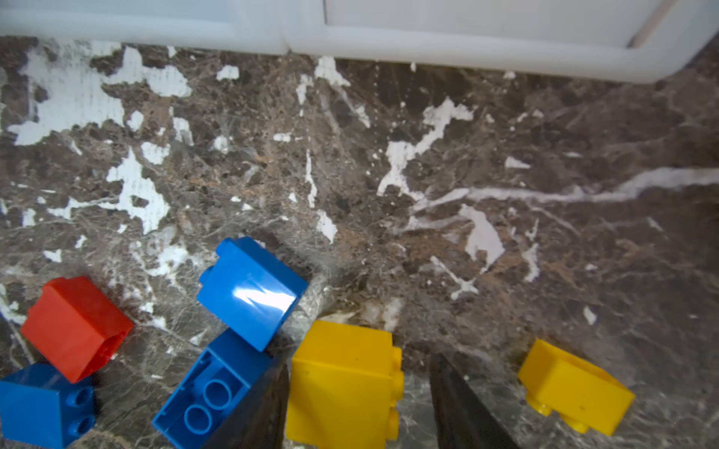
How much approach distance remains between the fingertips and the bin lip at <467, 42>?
In the gripper's forward direction, the gap from the tips to the bin lip at <467, 42> measures 0.028 m.

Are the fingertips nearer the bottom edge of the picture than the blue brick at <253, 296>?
Yes.

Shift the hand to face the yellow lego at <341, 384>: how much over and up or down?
To line the gripper up with the yellow lego at <341, 384>, it should move 0.005 m to the left and 0.003 m down.

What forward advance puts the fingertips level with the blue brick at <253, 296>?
The approach-axis offset between the TCP and the blue brick at <253, 296> is 0.025 m.

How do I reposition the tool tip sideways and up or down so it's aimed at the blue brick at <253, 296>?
The gripper is lined up with the blue brick at <253, 296> once it moves 0.045 m to the left and 0.011 m up.

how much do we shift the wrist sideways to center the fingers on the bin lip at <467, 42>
The lateral shift required before the jaws line up with the bin lip at <467, 42> is 0.034 m to the right.

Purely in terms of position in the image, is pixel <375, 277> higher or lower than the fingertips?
Pixel <375, 277> is higher in the image.

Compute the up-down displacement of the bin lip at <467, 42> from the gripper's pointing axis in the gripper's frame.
In the wrist view, the vertical jog that puts the tool tip in line with the bin lip at <467, 42> is 0.099 m up.

